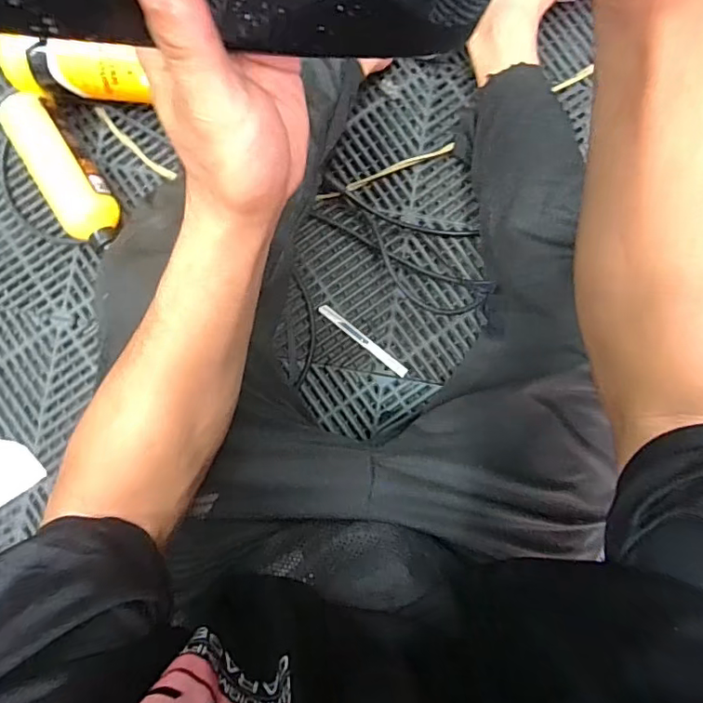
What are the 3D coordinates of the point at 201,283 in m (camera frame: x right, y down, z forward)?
(-0.076, -0.035, 0.267)

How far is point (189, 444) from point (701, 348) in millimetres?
286

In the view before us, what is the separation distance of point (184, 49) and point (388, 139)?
514mm

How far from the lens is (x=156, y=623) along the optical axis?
0.29 m

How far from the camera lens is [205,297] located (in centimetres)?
27.2

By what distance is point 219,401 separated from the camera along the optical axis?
1.061 ft

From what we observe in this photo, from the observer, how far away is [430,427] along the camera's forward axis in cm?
50.0

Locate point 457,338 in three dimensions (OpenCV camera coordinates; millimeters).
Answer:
(129, -16, 639)

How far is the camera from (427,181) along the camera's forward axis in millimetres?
645

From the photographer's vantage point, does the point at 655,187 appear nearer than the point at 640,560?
Yes

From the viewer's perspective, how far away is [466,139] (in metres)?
0.63

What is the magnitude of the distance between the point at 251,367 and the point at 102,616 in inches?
9.14

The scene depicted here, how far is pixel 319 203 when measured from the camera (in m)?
0.64

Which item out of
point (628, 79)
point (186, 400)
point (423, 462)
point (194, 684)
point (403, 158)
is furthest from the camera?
point (403, 158)

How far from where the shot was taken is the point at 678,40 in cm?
17.5

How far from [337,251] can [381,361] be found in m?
0.15

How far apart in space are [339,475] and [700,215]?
329 millimetres

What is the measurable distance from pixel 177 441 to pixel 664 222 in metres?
0.28

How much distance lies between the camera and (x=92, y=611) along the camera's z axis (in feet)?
0.84

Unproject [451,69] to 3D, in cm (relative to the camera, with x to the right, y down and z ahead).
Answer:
(12.5, -35.3, 64.6)

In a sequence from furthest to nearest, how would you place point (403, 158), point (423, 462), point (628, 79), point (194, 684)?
1. point (403, 158)
2. point (423, 462)
3. point (194, 684)
4. point (628, 79)

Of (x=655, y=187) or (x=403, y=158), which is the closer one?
(x=655, y=187)

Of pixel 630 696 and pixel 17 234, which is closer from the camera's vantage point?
pixel 630 696
